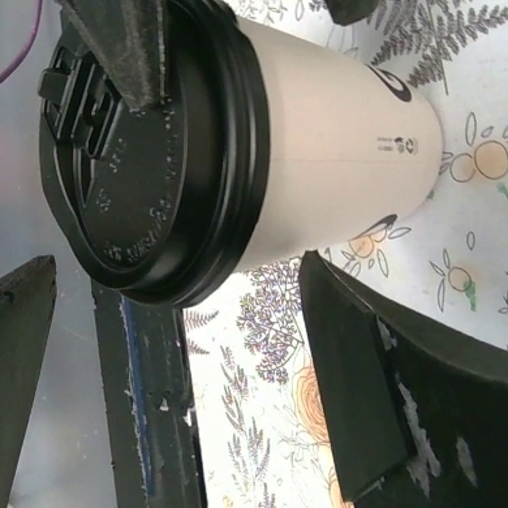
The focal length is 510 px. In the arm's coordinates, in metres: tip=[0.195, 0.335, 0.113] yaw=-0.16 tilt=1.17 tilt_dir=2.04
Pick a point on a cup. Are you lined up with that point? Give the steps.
Cup: at (282, 149)
Going straight down, the gripper lands at: (178, 266)
Offset right in the picture ~ 0.035 m
Offset up in the picture ~ 0.033 m
Picture right, in the arm's axes = (cos(yaw), sin(yaw)) = (cos(-0.16), sin(-0.16)) = (0.987, -0.159)
Picture up, in the arm's axes = (-sin(yaw), cos(yaw)) = (0.159, 0.987)
Move = offset right * picture right + offset up * picture up = 0.035 * (0.987, -0.159) + 0.033 * (0.159, 0.987) = (0.040, 0.027) m
Goal = tip + move = (0.195, 0.335) + (0.040, 0.027) = (0.235, 0.362) m
Length of the move = sqrt(0.040**2 + 0.027**2) = 0.048 m
Lined up (within 0.02 m)? 0.048 >= 0.02, so no
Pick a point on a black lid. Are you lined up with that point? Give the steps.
Black lid: at (154, 189)
Going straight down, the gripper lands at: (178, 266)
Offset right in the picture ~ 0.023 m (measured in the arm's xy plane; from this camera angle, the point appears left of the landing spot)
Offset up in the picture ~ 0.023 m
Picture right, in the arm's axes = (cos(yaw), sin(yaw)) = (cos(-0.16), sin(-0.16)) = (0.987, -0.159)
Picture up, in the arm's axes = (-sin(yaw), cos(yaw)) = (0.159, 0.987)
Move = offset right * picture right + offset up * picture up = 0.023 * (0.987, -0.159) + 0.023 * (0.159, 0.987) = (0.026, 0.019) m
Goal = tip + move = (0.195, 0.335) + (0.026, 0.019) = (0.221, 0.354) m
Length of the move = sqrt(0.026**2 + 0.019**2) = 0.032 m
Lined up (within 0.02 m)? 0.032 >= 0.02, so no
